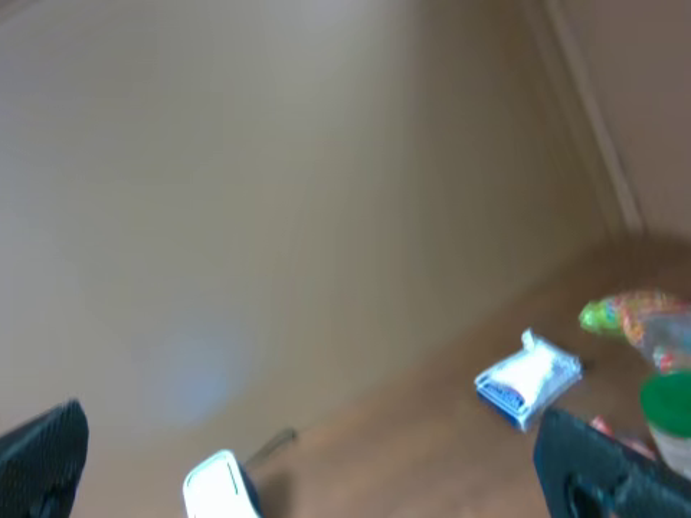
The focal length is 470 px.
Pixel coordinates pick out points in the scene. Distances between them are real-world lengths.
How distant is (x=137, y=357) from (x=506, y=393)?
0.532 m

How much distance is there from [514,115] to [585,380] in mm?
409

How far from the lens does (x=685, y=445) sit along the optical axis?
1.360 feet

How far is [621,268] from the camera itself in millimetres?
757

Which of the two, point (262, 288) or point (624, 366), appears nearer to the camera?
point (624, 366)

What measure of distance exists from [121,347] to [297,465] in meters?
0.331

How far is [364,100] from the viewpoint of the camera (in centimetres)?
69.5

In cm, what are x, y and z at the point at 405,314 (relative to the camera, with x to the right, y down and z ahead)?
(9.8, 9.2, 78.9)

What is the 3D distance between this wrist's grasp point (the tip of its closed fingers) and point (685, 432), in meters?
0.443

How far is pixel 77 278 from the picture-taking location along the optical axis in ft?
2.145

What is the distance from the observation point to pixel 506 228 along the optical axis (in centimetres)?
79.5

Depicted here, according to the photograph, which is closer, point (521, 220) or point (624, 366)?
point (624, 366)

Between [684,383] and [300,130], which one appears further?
[300,130]

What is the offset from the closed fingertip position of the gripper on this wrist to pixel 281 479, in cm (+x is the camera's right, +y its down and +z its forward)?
(-9.4, 31.3, 63.3)

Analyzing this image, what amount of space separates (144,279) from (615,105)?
0.763m

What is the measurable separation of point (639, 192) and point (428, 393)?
47.4 centimetres

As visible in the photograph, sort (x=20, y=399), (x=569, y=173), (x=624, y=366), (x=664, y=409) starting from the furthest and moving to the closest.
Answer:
1. (x=569, y=173)
2. (x=20, y=399)
3. (x=624, y=366)
4. (x=664, y=409)

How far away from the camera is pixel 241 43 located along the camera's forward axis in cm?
63.8

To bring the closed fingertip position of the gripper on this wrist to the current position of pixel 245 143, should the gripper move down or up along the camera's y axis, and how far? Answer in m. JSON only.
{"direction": "up", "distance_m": 0.202}

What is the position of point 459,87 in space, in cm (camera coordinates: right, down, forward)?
(17.3, -26.3, 72.4)

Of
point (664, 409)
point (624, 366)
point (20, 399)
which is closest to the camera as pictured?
point (664, 409)

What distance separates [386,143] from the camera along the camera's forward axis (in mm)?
717

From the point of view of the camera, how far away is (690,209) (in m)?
0.718

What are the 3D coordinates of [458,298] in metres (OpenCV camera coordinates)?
(0.189, 0.067, 0.805)

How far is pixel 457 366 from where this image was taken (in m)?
0.752

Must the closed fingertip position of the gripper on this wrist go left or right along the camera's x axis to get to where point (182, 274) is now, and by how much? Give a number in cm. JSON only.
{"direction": "left", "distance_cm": 23.9}

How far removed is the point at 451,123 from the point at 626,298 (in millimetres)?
346
